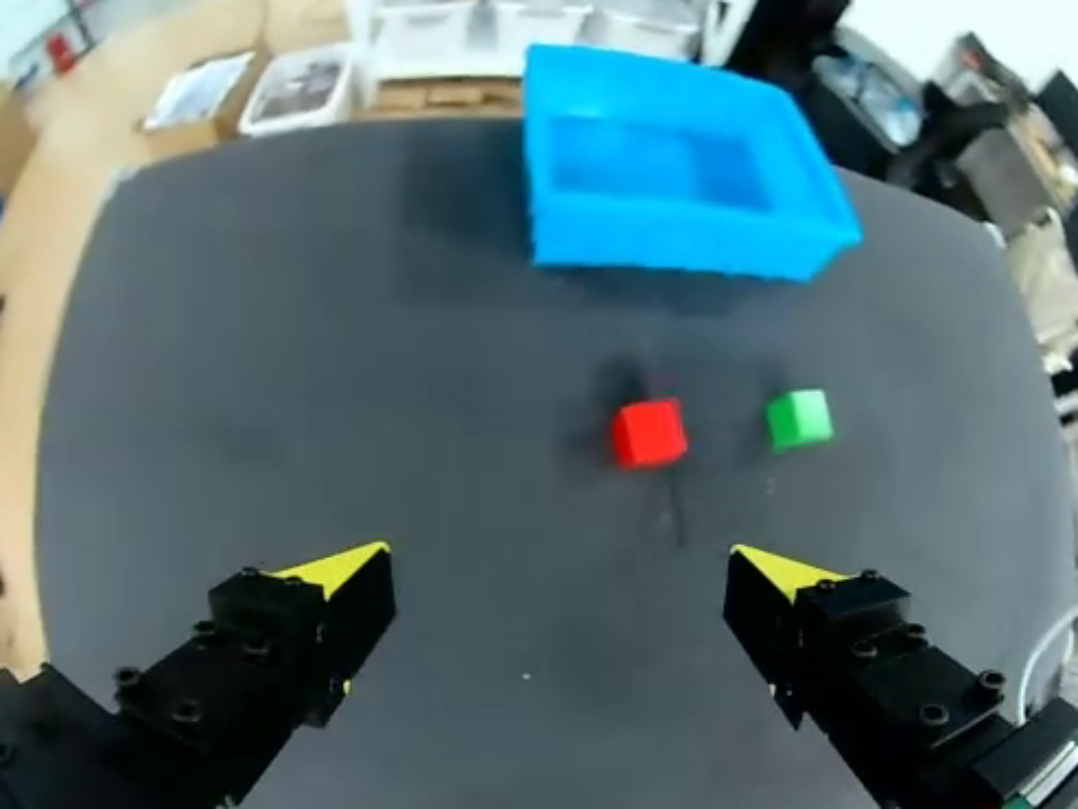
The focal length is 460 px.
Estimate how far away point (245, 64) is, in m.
0.91
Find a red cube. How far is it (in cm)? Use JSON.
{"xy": [650, 436], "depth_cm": 23.7}
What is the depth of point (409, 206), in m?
0.29
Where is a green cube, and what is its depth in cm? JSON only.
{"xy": [799, 416], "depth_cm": 25.6}
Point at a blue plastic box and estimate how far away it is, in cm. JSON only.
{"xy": [668, 165], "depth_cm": 34.3}
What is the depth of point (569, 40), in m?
1.12
